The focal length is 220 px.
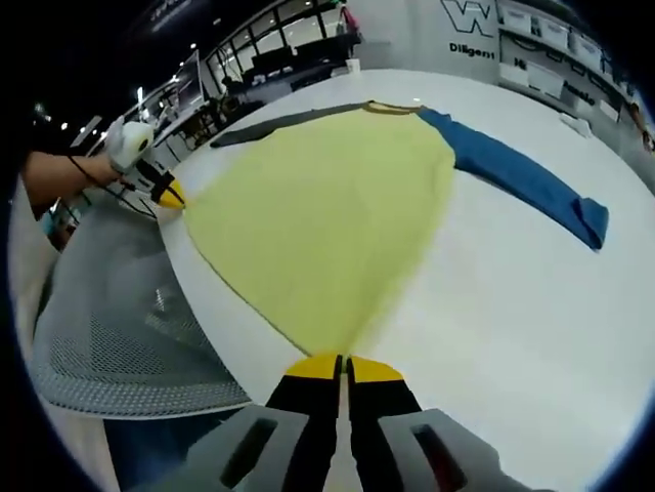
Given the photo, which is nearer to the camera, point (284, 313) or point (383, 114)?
point (284, 313)

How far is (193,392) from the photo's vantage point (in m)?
0.104

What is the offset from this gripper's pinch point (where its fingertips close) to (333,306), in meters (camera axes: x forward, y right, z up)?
(0.025, -0.016, 0.019)

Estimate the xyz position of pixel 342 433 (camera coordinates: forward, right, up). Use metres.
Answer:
(0.101, 0.001, -0.108)

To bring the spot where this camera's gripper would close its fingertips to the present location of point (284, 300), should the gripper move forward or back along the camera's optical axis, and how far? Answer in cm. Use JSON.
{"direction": "forward", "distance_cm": 3.6}

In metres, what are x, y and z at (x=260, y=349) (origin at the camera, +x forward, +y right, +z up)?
(0.144, -0.060, -0.069)

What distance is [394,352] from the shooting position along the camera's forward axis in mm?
126

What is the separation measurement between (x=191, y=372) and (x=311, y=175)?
0.247m

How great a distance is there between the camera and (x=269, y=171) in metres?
0.288

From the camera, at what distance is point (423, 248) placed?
6.44 inches

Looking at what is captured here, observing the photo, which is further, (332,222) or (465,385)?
(332,222)

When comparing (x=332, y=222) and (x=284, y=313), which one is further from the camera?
(x=332, y=222)

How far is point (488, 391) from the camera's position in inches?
3.69

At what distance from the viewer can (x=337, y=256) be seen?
0.581 ft

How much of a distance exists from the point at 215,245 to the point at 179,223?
0.138 m

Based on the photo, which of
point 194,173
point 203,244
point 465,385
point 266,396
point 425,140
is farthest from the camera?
point 194,173

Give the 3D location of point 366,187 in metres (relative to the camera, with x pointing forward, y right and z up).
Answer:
(0.220, 0.028, 0.073)

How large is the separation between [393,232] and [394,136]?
0.186 m

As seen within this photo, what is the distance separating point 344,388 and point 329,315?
5.3 cm

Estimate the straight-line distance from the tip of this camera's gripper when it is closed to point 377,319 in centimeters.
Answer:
2.3

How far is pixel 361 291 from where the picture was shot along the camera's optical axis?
155mm

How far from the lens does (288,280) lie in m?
0.174

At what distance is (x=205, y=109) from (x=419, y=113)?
2.436ft

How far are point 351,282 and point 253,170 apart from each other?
25.7cm

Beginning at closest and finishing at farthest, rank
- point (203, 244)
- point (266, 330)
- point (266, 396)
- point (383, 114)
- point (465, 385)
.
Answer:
1. point (465, 385)
2. point (266, 396)
3. point (266, 330)
4. point (203, 244)
5. point (383, 114)

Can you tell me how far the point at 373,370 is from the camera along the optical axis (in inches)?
3.50

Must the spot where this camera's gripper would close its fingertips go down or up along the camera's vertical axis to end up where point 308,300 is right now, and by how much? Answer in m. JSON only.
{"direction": "up", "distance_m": 0.022}
